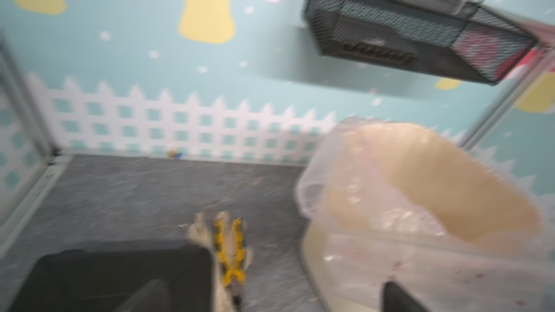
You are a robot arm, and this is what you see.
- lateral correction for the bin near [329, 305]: 9.8 cm to the right
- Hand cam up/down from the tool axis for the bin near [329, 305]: Down
